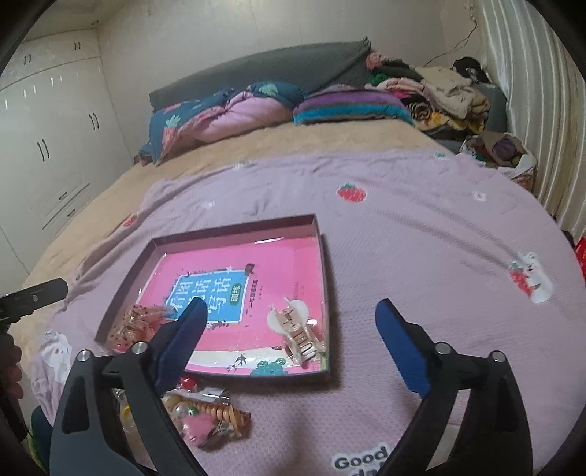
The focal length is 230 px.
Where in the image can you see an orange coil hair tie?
(223, 413)

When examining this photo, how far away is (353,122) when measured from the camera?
3.174ft

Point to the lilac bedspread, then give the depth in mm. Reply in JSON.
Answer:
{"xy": [421, 227], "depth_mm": 305}

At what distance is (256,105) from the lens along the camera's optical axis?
1.10 meters

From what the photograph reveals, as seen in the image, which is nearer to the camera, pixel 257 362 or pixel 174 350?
pixel 174 350

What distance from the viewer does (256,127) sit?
3.849 feet

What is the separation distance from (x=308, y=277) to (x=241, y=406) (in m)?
0.17

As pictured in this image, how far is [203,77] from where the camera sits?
158.4cm

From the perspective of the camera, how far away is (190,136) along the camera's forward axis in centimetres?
112.8

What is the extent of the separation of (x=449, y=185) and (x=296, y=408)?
484 mm

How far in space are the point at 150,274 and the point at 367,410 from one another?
382mm

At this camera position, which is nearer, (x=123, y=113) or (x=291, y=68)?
(x=291, y=68)

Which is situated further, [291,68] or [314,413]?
[291,68]

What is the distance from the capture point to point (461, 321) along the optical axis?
0.595ft

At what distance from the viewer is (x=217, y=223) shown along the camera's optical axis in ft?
1.37

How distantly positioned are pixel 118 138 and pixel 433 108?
3.28 metres

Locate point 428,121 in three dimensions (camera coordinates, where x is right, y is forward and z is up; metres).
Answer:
(0.940, 1.167, 0.815)

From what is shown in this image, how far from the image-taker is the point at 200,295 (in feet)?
0.93

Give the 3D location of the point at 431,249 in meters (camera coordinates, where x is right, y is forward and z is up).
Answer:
(0.196, 0.269, -0.013)
